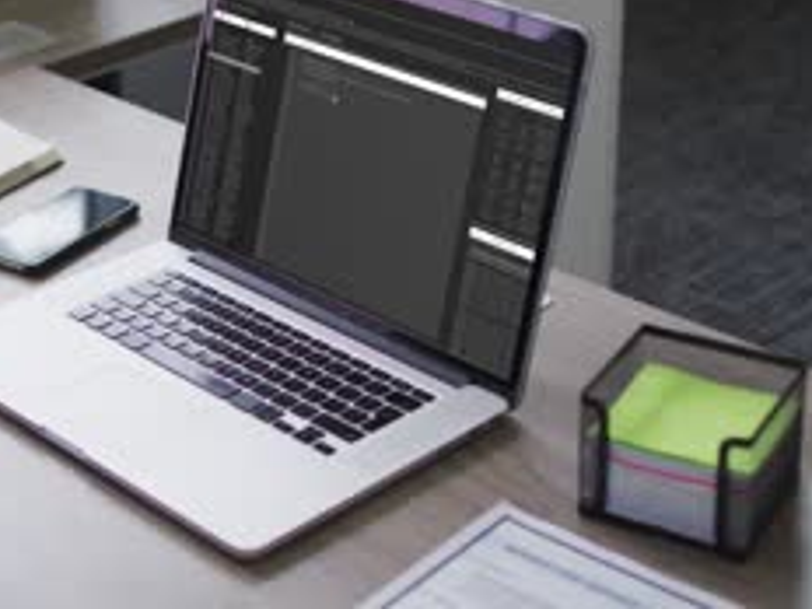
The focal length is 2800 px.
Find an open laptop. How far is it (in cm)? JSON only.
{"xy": [313, 253], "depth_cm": 193.4}
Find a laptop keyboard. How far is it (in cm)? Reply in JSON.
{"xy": [253, 362], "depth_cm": 189.6}
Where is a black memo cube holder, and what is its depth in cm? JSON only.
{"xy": [729, 484], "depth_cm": 168.3}
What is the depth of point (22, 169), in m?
2.226
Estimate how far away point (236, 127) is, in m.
1.989
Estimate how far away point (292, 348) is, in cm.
190.5
